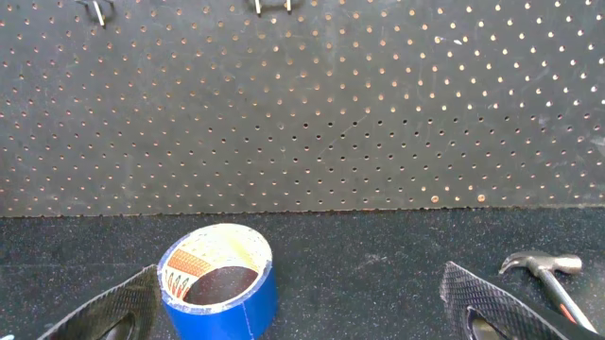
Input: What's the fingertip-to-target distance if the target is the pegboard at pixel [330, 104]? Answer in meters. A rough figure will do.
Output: 0.24
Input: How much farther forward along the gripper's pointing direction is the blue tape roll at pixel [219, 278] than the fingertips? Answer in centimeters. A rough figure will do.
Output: 14
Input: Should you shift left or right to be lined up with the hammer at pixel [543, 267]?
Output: right
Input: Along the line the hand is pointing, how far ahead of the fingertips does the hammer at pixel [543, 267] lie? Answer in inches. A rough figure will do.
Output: 5
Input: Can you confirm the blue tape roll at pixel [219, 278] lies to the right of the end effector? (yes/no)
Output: No
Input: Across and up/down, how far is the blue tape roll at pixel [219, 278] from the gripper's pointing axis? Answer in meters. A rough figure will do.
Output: left by 0.08, down by 0.15
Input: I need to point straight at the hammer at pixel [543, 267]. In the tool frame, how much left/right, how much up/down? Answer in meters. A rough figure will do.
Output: right by 0.20, down by 0.12
